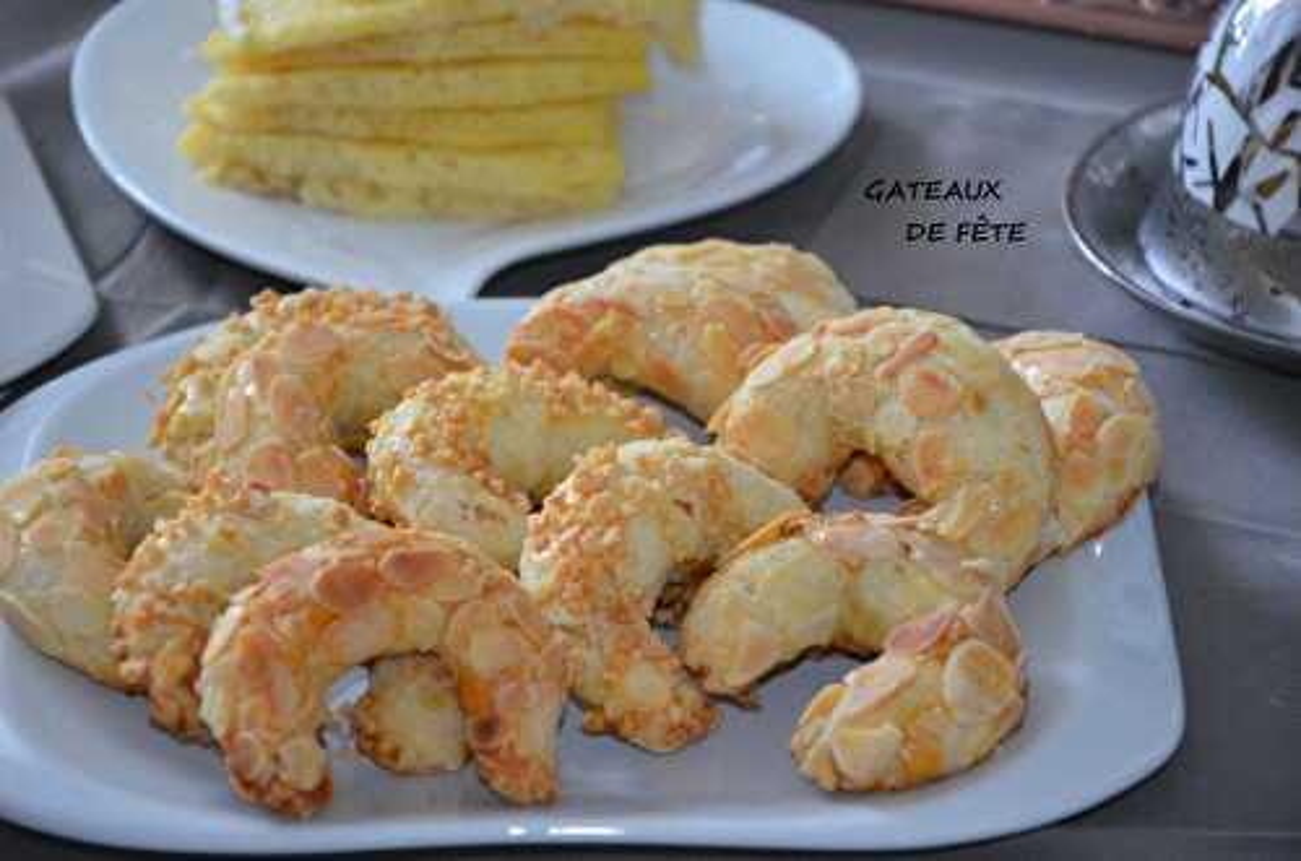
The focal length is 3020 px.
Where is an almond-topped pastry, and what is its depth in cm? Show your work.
Location: (368, 628)
Edge pixels: (204, 669), (563, 651)
Apparent span = sqrt((563 - 204)^2 + (669 - 651)^2) = 359 px
True span ≈ 7.0 cm
Depth = focal length * true span / apparent span = 3020 * 7.0 / 359 = 58.9 cm
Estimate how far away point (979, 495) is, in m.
0.642
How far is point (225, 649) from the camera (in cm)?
57.9
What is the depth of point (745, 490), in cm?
63.5
